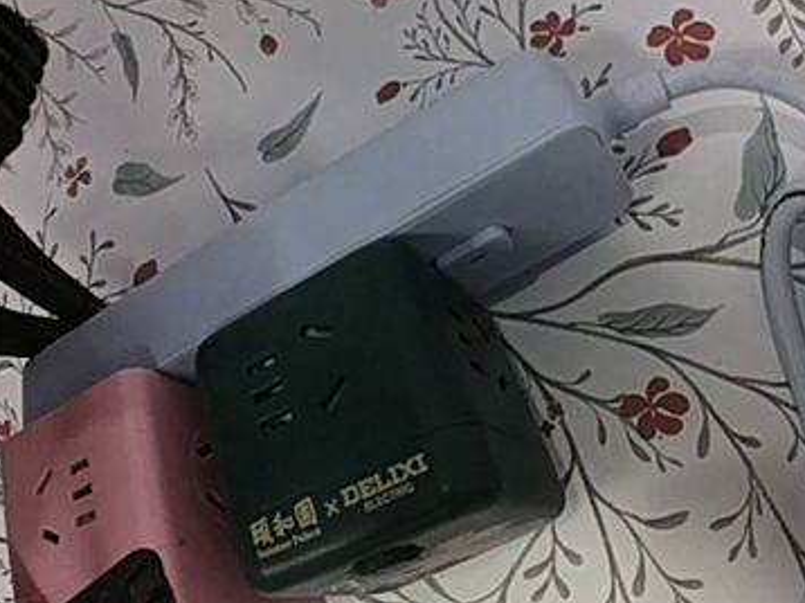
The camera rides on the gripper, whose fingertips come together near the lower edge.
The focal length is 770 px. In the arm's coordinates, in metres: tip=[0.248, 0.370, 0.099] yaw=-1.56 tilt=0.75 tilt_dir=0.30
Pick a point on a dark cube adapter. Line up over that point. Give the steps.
Dark cube adapter: pixel (381, 448)
Where the gripper would land: (593, 515)
Offset right in the picture ≈ -0.028 m
Offset up in the picture ≈ 0.019 m
Picture right, in the arm's axes = (cos(yaw), sin(yaw)) = (cos(-1.56), sin(-1.56)) = (0.011, -1.000)
Picture up, in the arm's axes = (-sin(yaw), cos(yaw)) = (1.000, 0.011)
Move = offset right * picture right + offset up * picture up = -0.028 * (0.011, -1.000) + 0.019 * (1.000, 0.011) = (0.019, 0.028) m
Goal = tip + move = (0.248, 0.370) + (0.019, 0.028) = (0.267, 0.398) m
Length of the move = sqrt(0.019^2 + 0.028^2) = 0.034 m
Lined up to begin with (within 0.02 m)? 0.034 >= 0.02, so no
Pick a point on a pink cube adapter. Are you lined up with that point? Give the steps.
Pink cube adapter: pixel (111, 475)
Where the gripper would land: (593, 515)
Offset right in the picture ≈ -0.096 m
Offset up in the picture ≈ 0.010 m
Picture right, in the arm's axes = (cos(yaw), sin(yaw)) = (cos(-1.56), sin(-1.56)) = (0.011, -1.000)
Picture up, in the arm's axes = (-sin(yaw), cos(yaw)) = (1.000, 0.011)
Move = offset right * picture right + offset up * picture up = -0.096 * (0.011, -1.000) + 0.010 * (1.000, 0.011) = (0.009, 0.096) m
Goal = tip + move = (0.248, 0.370) + (0.009, 0.096) = (0.257, 0.466) m
Length of the move = sqrt(0.009^2 + 0.096^2) = 0.096 m
Lined up (within 0.02 m)? 0.096 >= 0.02, so no
